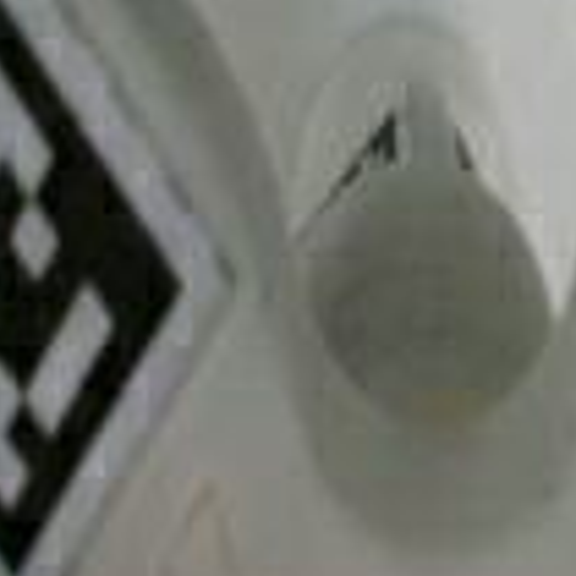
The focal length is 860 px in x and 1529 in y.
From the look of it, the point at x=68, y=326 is 0.063 metres from the camera.
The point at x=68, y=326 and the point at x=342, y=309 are 0.038 metres apart.
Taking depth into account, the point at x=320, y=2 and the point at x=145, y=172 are 0.116 metres apart.
